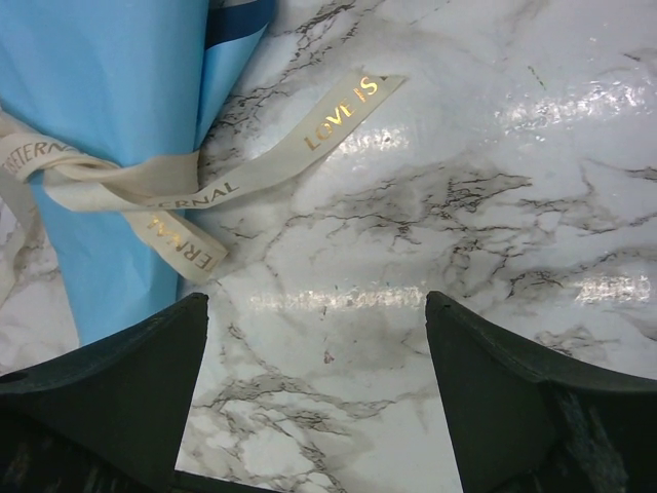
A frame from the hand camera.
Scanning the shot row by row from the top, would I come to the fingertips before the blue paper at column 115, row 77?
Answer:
no
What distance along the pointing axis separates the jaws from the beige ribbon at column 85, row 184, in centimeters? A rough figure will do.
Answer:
8
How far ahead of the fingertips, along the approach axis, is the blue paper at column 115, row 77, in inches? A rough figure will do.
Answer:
5
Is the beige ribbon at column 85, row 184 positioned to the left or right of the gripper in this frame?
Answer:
left
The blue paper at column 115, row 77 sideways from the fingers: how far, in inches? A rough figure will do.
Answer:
4 left
